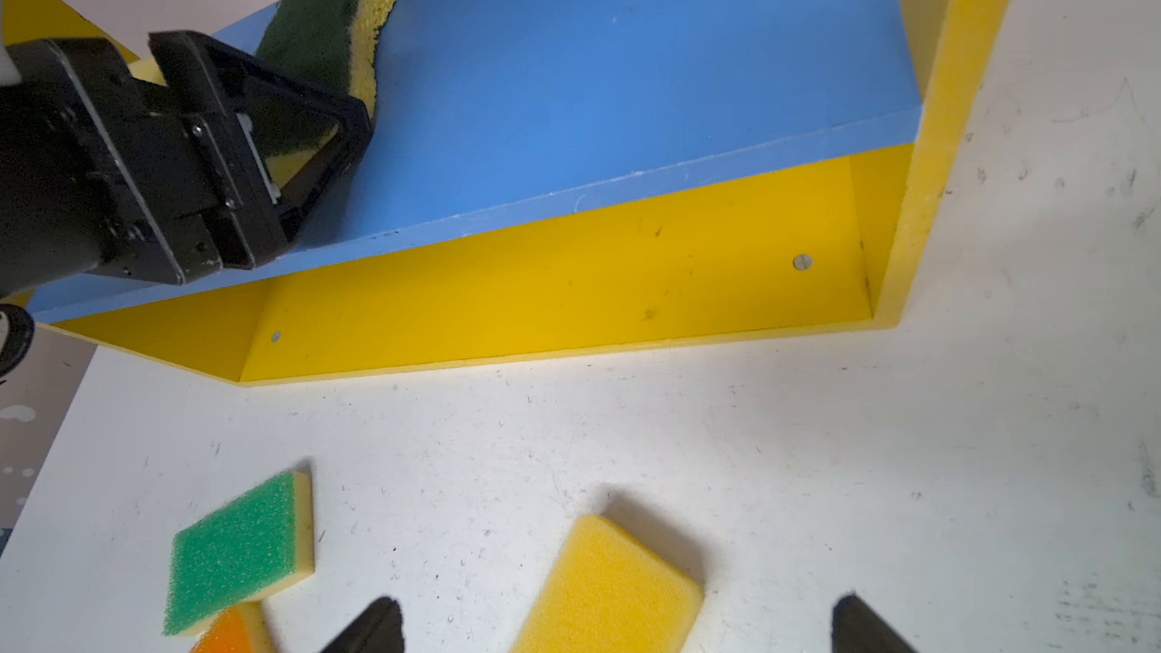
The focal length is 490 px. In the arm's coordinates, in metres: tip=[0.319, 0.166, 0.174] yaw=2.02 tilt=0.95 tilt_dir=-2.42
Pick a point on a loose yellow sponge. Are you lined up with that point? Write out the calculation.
Loose yellow sponge: pixel (586, 651)
Where the gripper would land if lowered straight down: (736, 595)
Offset right in the image: about -0.069 m
Offset up in the image: about -0.022 m
Image right, in the arm's axes = (cos(yaw), sin(yaw)) = (cos(2.02), sin(2.02)) = (-0.434, 0.901)
Image up, in the arm's axes = (-sin(yaw), cos(yaw)) = (-0.901, -0.434)
Move = offset right * image right + offset up * image up = -0.069 * (-0.434, 0.901) + (-0.022) * (-0.901, -0.434) = (0.050, -0.053) m
Target = tip + move = (0.319, 0.166) + (0.050, -0.053) = (0.369, 0.113) m
Distance to move = sqrt(0.050^2 + (-0.053)^2) = 0.073 m
Lined up (within 0.02 m)? 0.073 >= 0.02, so no
